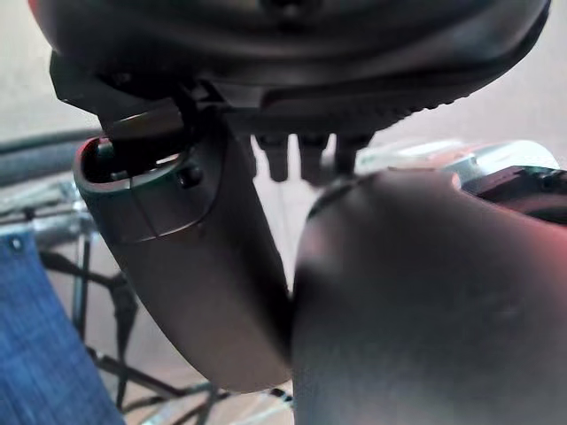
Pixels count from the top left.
[request] What's the spatial distance between the point at x=362, y=358 and the point at x=464, y=208? Report lengths in millimeters. No need to be exact. Just the number.
[reply] 45
[request] how far is the point at x=523, y=402 from the point at x=279, y=330 in real life
Report lengths in millimeters. No need to be exact. Just the number.
[reply] 63
[request] Please report the distance between the lens and the point at x=464, y=208. Report lengths in millimeters. No need to be exact. Just the number.
[reply] 67
[request] distance camera the point at x=285, y=356
Report lengths in millimeters. No need to be exact. Just the number.
[reply] 90
[request] Please tell me the depth of the point at x=523, y=402 as seen from the camera. Report lengths in millimeters. No need to be exact. Just the number.
[reply] 36
[request] From this vantage point, how far off is the point at x=362, y=358? Report lengths in millimeters. No need to be exact. Just the number.
[reply] 53
[request] Tell me how far it is between the point at x=372, y=224 and the point at x=285, y=356. Report lengths in millimeters. No need to be exact. Just the number.
[reply] 53
[request] Which one is closer to the lens, the point at x=279, y=330 or the point at x=120, y=23, in this image?
[reply] point at x=120, y=23
